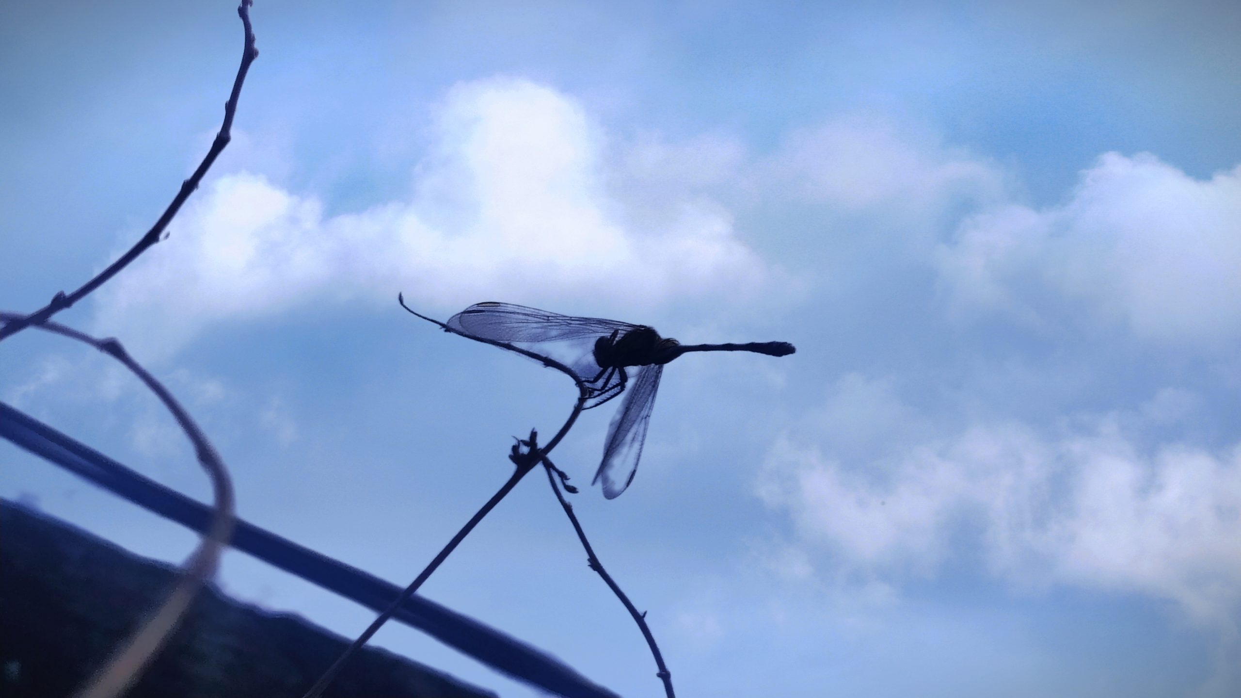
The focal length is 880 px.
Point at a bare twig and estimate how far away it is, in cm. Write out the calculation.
Pixel: (608, 577)
Opposite edges: (541, 459), (675, 697)
Size in pixels = √((675 − 541)² + (697 − 459)²) = 273 px
Physical size ≈ 6.0 cm
Distance from the camera = focal length × physical size ÷ size in pixels = 880 × 6.0 ÷ 273 = 19.3 cm
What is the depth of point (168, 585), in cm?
18.1
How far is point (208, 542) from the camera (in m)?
0.18
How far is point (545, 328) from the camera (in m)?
0.22
